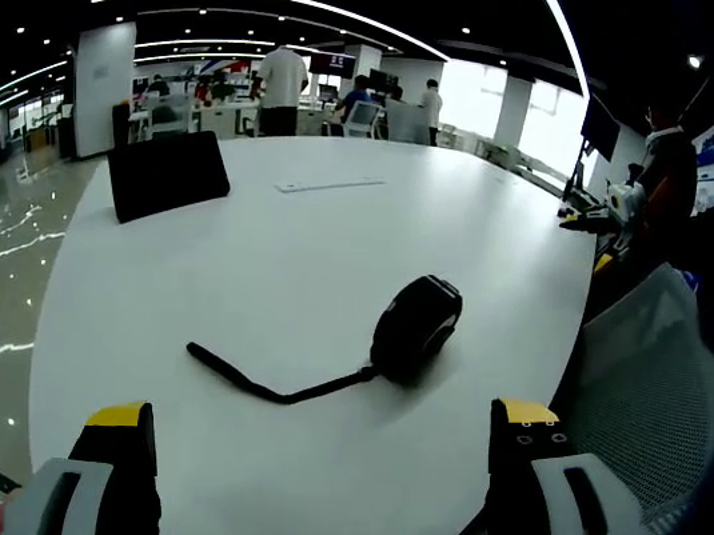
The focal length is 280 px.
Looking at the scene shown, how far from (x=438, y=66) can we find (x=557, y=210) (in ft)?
19.044

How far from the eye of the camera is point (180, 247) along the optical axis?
335 mm

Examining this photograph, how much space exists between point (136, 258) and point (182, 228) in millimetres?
94

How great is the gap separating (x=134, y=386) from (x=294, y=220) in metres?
0.343

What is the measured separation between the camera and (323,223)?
46.2 cm

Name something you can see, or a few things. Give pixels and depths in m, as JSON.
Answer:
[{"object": "tape measure", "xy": [414, 326], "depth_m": 0.219}]

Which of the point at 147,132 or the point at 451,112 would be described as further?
the point at 451,112

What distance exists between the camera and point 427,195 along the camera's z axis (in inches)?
27.44

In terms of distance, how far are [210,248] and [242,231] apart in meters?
0.064

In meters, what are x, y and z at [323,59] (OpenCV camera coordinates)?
(-0.396, -2.800, 3.054)

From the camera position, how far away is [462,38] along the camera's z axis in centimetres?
378.0

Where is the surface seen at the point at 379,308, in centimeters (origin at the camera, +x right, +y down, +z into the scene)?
(2.6, 4.7, 31.9)

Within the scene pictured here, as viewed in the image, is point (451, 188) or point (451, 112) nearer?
point (451, 188)

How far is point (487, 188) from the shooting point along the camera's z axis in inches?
37.09

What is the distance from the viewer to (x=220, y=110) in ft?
8.268

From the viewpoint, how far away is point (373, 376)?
242mm

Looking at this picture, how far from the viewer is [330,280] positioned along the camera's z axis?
1.127 feet

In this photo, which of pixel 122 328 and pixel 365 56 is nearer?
pixel 122 328
